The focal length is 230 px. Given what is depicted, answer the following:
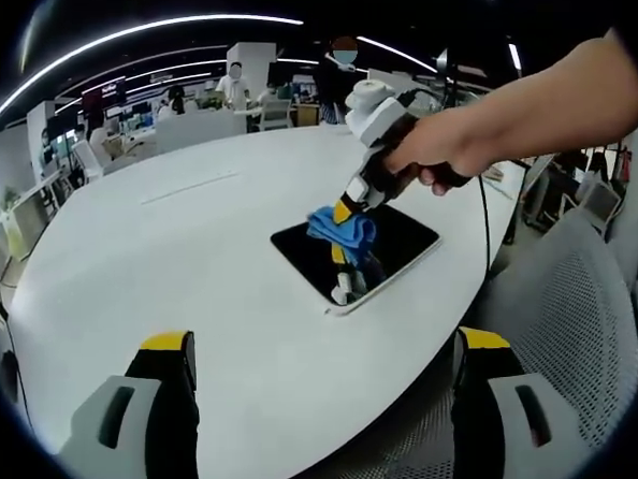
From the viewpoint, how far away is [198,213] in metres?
0.441

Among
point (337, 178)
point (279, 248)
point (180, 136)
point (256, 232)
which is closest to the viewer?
point (279, 248)

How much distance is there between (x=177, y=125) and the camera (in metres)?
0.934

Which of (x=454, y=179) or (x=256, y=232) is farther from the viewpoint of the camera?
(x=256, y=232)

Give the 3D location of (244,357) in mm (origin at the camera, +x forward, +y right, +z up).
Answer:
(195, -74, -115)

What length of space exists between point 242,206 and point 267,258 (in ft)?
0.618

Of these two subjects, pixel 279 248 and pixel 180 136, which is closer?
pixel 279 248

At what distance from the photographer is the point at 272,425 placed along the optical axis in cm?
13.9

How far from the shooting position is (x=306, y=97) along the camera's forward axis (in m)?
4.141

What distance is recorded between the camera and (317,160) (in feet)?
2.359

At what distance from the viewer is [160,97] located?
136.18 inches

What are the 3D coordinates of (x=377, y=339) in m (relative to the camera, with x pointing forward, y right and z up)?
(0.211, 0.059, -0.102)

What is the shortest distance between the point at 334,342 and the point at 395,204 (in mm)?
333

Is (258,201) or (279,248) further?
(258,201)

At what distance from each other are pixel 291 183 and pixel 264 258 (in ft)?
0.942

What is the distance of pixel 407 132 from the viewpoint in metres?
0.224

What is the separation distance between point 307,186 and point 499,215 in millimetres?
500

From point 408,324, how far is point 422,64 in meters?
5.649

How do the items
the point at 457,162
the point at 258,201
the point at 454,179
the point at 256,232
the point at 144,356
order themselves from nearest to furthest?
the point at 144,356
the point at 457,162
the point at 454,179
the point at 256,232
the point at 258,201

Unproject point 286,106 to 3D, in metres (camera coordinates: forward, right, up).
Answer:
(3.105, -0.514, 2.068)

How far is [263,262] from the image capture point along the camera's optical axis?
1.020ft

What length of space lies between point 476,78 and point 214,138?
5.232 metres

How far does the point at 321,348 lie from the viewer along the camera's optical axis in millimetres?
205
